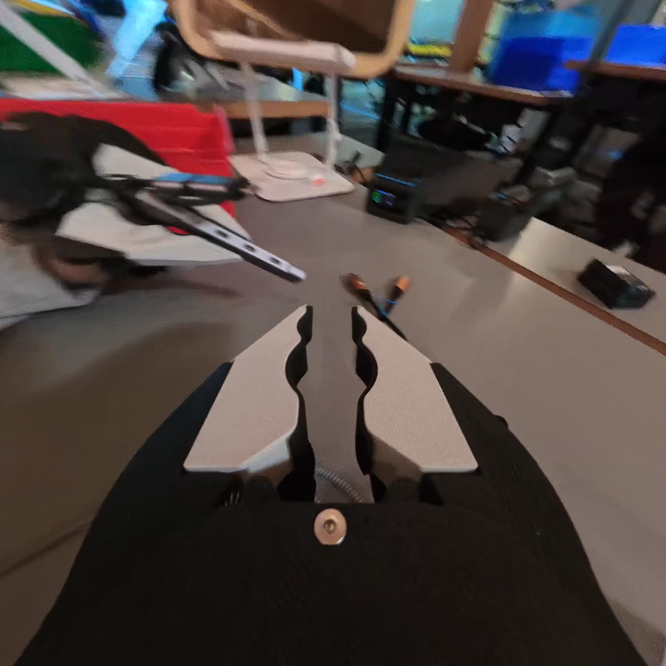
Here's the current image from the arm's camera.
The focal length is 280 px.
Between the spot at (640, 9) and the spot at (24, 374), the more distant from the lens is the spot at (640, 9).
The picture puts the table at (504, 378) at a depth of 9.0 inches.
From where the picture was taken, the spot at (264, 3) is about 14.4 inches away.
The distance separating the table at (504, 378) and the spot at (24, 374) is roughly 14.2 inches.
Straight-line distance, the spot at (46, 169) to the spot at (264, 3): 15.7 inches.
